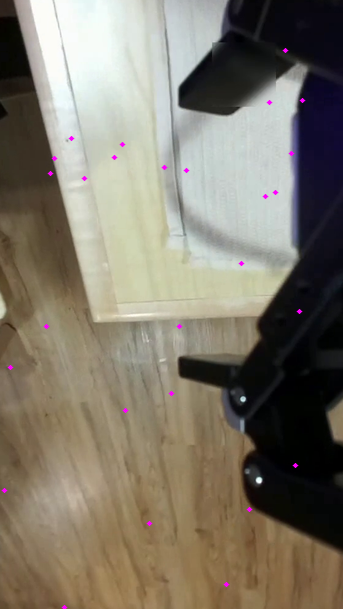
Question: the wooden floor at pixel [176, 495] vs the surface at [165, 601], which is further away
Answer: The surface at [165, 601] is the more distant one.

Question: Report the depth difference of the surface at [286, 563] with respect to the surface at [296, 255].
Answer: About 5.4 feet.

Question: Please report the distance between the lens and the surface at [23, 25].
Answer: The depth is 0.8 feet.

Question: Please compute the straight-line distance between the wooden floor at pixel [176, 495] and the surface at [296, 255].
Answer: The distance is about 5.5 feet.

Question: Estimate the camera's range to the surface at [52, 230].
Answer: The surface at [52, 230] sits about 3.9 feet away.

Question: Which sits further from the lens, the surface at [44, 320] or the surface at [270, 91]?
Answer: The surface at [44, 320] is more distant.

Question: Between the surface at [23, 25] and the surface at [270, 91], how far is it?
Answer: Straight line: 0.4 feet.

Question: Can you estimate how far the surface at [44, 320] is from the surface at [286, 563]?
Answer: Around 4.9 feet, point to point.

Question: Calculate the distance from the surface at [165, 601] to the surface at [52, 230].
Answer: Looks like 6.6 feet.

